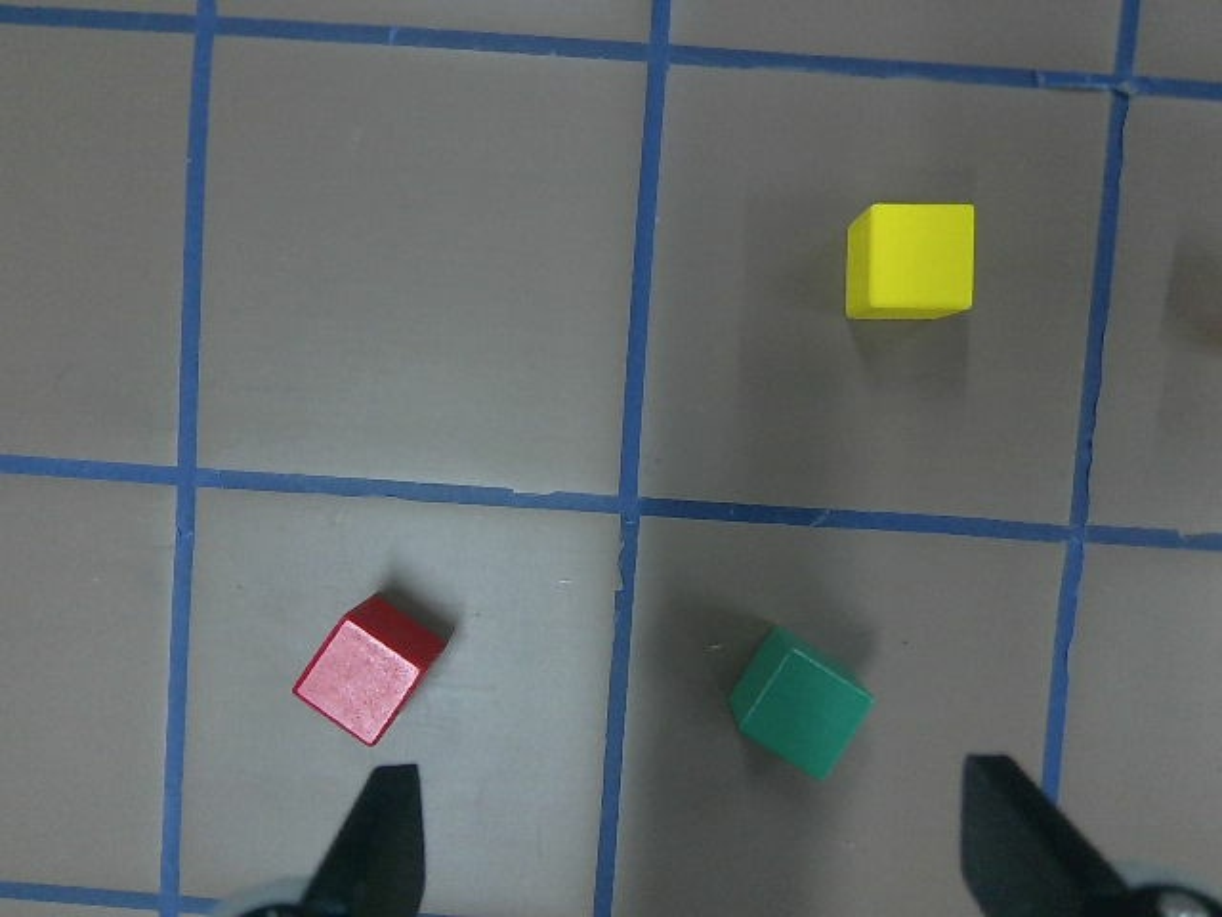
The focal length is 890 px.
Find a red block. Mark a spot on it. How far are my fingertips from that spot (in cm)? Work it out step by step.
Where the fingertips would meet: pixel (684, 779), depth ≈ 16.0 cm
Red block: pixel (375, 658), depth ≈ 42.9 cm
Ahead = object depth − fingertip depth = 42.9 − 16.0 = 26.9 cm
Right of the fingertips ≈ -12.9 cm
Down from the fingertips ≈ 3.7 cm
Distance = √(ahead² + right² + down²) = √(26.9² + (-12.9)² + 3.7²) = 30.1 cm
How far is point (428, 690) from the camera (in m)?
0.48
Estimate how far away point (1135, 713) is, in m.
0.48
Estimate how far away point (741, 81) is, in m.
0.46
